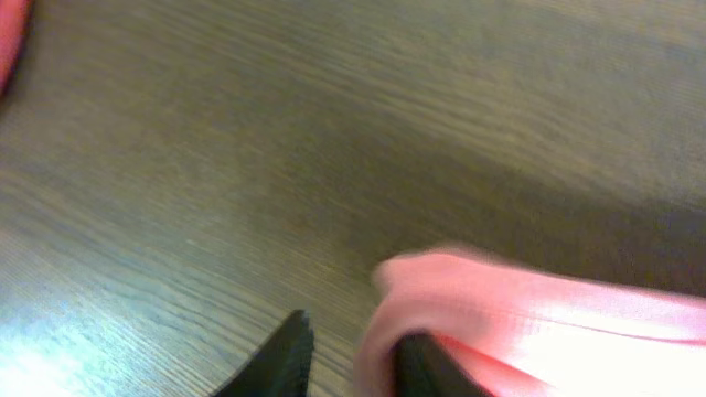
The pink fabric at (547,335): left or right of the hand?
right
How much does the wrist need to advance for the fingertips to be even with the pink fabric at (547,335), in cm? Digits only.
5.0
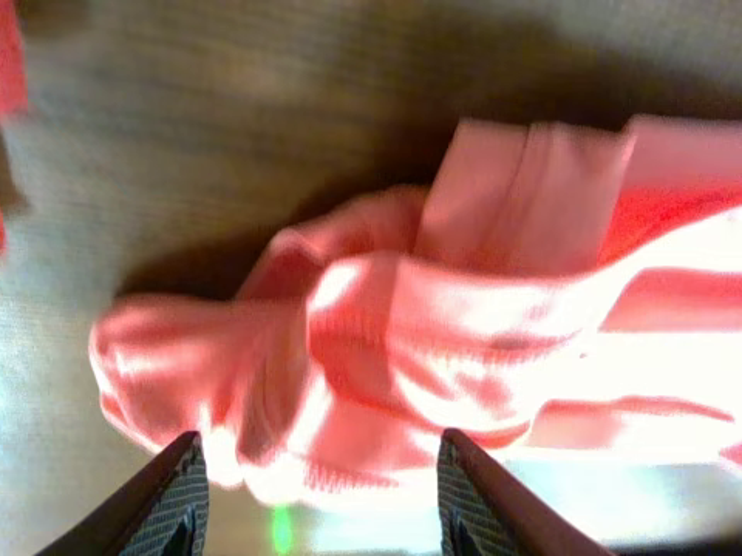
The pink fabric at (560,306): left or right of the hand?
right
How much does the wrist need to advance for the fingertips to be even with the pink fabric at (560,306), in cm? Digits only.
1.8
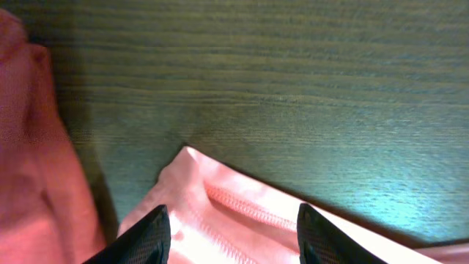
The pink fabric at (51,234): left or right of the hand?
left
How much does the wrist need to advance for the fingertips to be even with the pink fabric at (51,234), in cm? Digits only.
1.6
